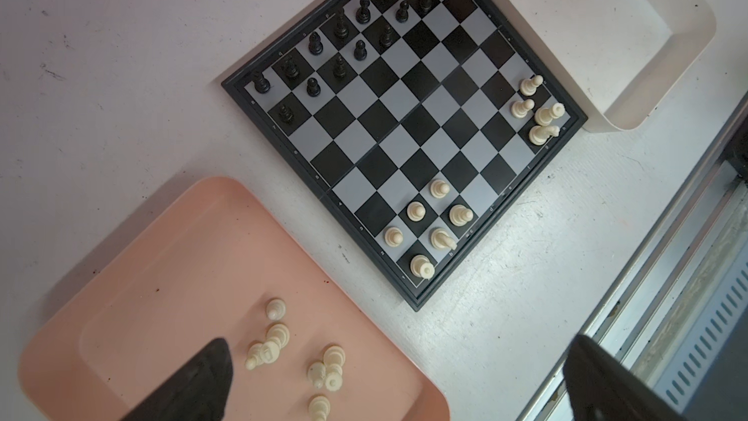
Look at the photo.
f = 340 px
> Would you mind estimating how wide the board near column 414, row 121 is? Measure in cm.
Approx. 24.5 centimeters.
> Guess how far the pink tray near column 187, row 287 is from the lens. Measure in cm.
Approx. 28.1 centimeters.
